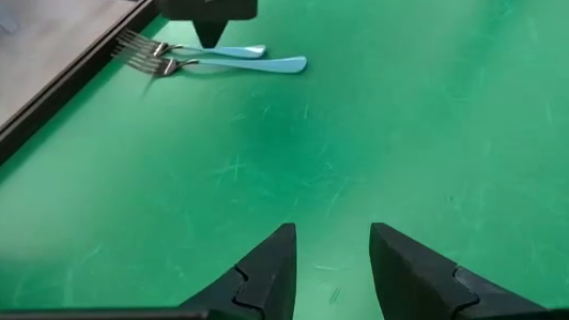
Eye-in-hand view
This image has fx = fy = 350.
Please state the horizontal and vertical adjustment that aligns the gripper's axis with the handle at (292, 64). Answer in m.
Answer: left 0.020, up 0.045
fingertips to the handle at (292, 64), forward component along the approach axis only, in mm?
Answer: 249
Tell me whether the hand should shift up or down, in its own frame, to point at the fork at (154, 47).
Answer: up
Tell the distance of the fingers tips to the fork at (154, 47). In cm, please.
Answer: 37.4
